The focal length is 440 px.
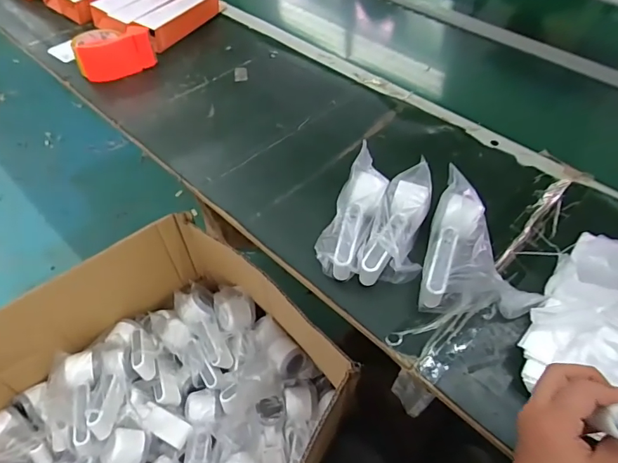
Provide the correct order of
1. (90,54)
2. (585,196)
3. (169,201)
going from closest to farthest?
1. (585,196)
2. (90,54)
3. (169,201)

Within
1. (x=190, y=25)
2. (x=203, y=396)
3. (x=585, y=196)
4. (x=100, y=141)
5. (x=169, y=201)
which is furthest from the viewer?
(x=100, y=141)

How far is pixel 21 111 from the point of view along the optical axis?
2.005 m

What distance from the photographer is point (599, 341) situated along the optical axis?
47.5cm

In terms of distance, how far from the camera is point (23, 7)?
109.3 cm

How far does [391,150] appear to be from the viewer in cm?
73.1

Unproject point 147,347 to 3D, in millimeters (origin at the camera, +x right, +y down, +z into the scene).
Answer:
(-291, 209, 790)

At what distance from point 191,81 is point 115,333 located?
0.509 meters

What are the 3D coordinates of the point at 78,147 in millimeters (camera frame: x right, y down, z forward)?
(-981, -358, 1865)

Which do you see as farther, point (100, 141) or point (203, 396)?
point (100, 141)

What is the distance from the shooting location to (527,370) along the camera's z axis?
1.553ft

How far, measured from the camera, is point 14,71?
86.66 inches

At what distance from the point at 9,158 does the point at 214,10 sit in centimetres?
133.2

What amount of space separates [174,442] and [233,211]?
382 mm

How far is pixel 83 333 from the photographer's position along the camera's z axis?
2.653 ft

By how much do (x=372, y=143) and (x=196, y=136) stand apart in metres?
0.306

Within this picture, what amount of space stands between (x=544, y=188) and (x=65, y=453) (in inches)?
32.94

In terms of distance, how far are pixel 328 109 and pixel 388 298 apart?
404mm

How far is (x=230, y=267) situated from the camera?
2.860ft

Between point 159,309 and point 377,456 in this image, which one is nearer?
point 377,456

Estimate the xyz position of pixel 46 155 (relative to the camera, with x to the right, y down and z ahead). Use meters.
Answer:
(-1.105, -0.319, 1.841)

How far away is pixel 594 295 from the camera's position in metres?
0.481

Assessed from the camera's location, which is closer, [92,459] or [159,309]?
[92,459]
